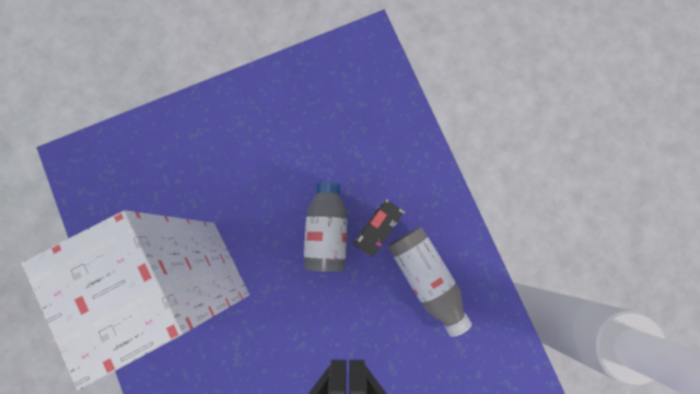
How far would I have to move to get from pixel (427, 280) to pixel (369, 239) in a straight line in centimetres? 10.9
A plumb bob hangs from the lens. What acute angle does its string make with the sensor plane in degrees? 83
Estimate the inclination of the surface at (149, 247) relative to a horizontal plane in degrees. 90
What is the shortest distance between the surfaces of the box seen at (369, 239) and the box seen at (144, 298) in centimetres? 14.6
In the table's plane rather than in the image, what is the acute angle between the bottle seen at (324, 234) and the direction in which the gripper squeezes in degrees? 88
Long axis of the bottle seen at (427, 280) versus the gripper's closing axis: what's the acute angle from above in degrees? 59
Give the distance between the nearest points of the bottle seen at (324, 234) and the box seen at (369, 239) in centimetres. 0.8
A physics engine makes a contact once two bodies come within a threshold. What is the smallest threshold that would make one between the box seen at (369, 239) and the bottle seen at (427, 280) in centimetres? 1.5
